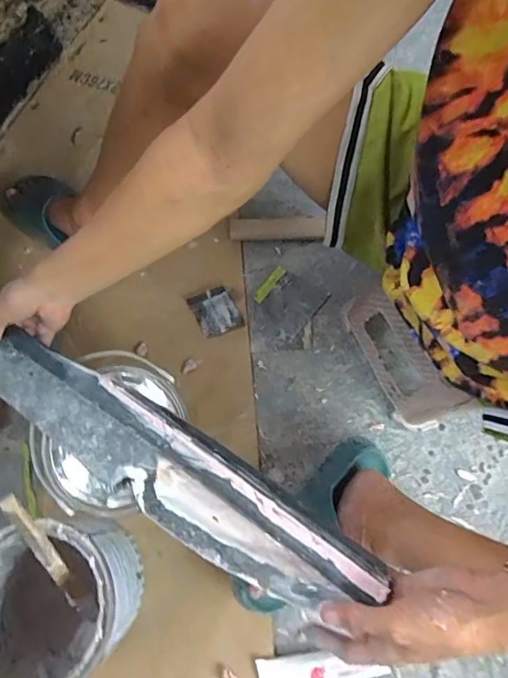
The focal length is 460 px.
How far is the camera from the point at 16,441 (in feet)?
2.25

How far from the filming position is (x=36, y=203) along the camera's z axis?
0.77 m

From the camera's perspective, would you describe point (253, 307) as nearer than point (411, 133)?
No

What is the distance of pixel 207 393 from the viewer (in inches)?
28.56

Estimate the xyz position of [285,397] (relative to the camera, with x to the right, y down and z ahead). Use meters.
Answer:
(0.043, 0.088, 0.737)

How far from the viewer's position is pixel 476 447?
0.73 m

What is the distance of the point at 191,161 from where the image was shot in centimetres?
34.3

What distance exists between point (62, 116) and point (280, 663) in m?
0.98

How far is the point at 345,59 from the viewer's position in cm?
26.2

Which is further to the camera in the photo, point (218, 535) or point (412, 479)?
point (412, 479)

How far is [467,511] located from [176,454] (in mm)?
474

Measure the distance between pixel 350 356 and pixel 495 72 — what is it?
52.7 centimetres

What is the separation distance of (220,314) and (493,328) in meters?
0.44

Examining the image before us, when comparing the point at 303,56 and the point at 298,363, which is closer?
the point at 303,56

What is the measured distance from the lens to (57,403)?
1.620ft

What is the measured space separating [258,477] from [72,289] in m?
0.26

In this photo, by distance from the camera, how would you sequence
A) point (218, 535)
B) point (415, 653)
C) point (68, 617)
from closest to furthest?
1. point (415, 653)
2. point (218, 535)
3. point (68, 617)

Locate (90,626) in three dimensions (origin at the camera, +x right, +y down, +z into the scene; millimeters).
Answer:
(-225, 382, 615)

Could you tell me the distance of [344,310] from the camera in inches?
30.97

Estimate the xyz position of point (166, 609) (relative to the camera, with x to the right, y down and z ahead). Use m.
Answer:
(-0.123, 0.360, 0.627)

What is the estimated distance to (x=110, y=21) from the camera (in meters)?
0.96

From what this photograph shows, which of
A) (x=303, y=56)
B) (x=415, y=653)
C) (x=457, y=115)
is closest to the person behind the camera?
(x=303, y=56)

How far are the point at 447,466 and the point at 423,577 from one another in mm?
339
